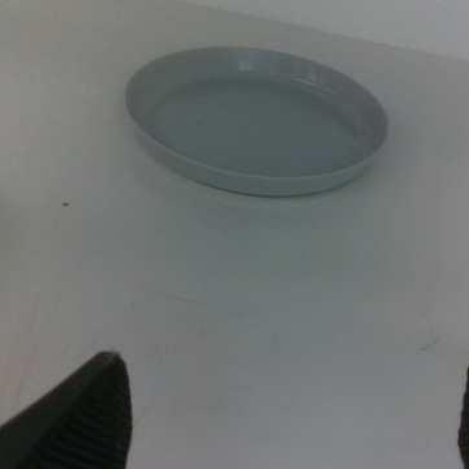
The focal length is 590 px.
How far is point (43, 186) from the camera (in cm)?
34.6
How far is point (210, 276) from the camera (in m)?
0.306
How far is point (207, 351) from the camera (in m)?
0.267
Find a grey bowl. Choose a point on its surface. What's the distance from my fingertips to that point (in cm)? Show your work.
Where the fingertips would meet: at (297, 396), depth: about 11.9 cm
Grey bowl: at (257, 121), depth: about 43.5 cm
Ahead = object depth - fingertip depth = 43.5 - 11.9 = 31.6 cm
Right of the fingertips: about -1.0 cm
Down from the fingertips: about -11.8 cm
Total distance = sqrt(ahead^2 + right^2 + down^2) = sqrt(31.6^2 + (-1.0)^2 + (-11.8)^2) = 33.7 cm
